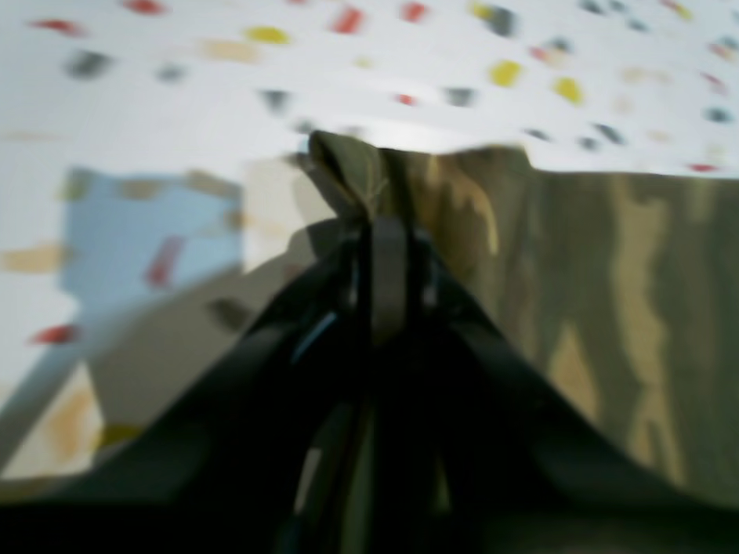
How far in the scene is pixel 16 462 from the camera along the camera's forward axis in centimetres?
12.6

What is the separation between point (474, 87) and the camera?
0.199 m

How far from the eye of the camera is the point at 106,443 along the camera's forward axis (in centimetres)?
13.2

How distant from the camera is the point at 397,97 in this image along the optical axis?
0.616 ft

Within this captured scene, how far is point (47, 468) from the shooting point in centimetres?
12.7

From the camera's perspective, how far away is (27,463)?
12.7 centimetres

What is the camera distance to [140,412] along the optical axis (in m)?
0.135

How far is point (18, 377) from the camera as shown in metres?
0.132
